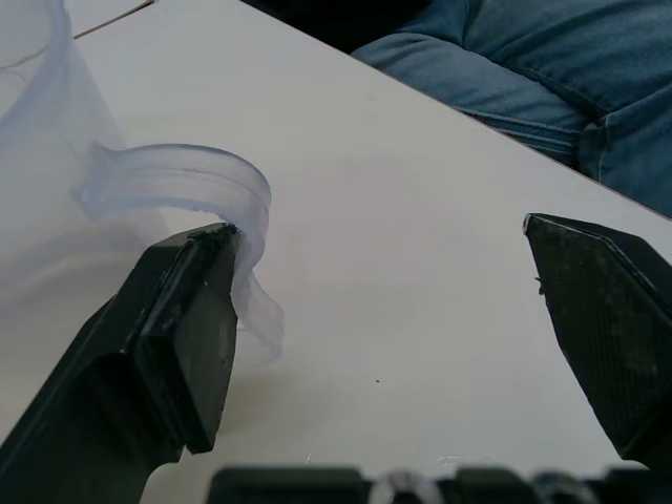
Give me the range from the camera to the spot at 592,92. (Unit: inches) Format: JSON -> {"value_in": 15.7}
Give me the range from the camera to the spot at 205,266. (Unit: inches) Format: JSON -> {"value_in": 2.8}
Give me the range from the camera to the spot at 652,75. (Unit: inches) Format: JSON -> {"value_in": 14.1}
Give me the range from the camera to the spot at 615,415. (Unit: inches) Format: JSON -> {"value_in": 2.6}
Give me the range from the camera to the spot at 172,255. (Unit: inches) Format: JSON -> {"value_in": 2.8}
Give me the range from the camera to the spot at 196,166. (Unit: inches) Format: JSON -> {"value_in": 3.4}
